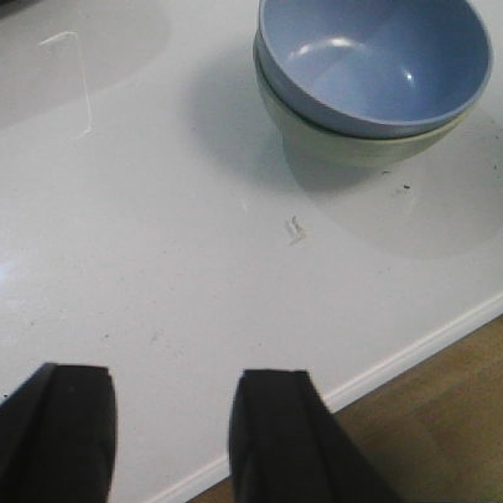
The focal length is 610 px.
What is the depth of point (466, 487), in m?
0.979
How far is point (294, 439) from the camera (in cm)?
9.3
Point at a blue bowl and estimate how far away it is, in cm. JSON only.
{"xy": [369, 68], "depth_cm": 39.8}
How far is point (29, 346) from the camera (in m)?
0.341
